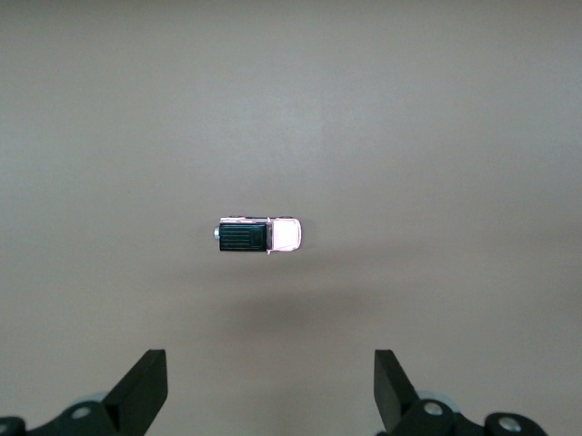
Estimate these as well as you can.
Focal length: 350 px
Operator: From where this photo was taken, how far away is the spot at (268, 115)? Reply in plain English.
Robot: 54.4 cm, roughly.
Operator: From where this photo was taken, how far away is the spot at (536, 194)? Reply in plain English.
Robot: 56.2 cm, roughly.
Operator: From where this photo was taken, how far away is the spot at (203, 343)? Reply in plain English.
Robot: 59.4 cm, roughly.
Operator: From where this photo was taken, how far away is the spot at (184, 300)? Reply in plain English.
Robot: 58.4 cm, roughly.
Operator: From where this photo was taken, how far away is the spot at (83, 356)? Reply in plain English.
Robot: 59.6 cm, roughly.
Operator: From where this photo was taken, how far away is the spot at (309, 418)? Reply in plain English.
Robot: 61.3 cm, roughly.
Operator: How far off is the spot at (358, 262) from whoever took this picture? Reply in plain English.
Robot: That's 57.6 cm.
